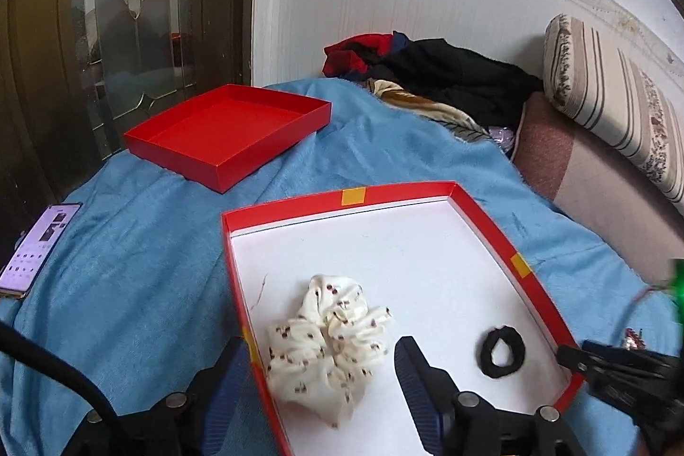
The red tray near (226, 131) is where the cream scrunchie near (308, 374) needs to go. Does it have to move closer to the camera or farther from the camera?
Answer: Farther
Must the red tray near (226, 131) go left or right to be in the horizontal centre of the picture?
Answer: Right
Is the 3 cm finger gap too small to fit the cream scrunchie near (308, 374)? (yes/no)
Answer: Yes
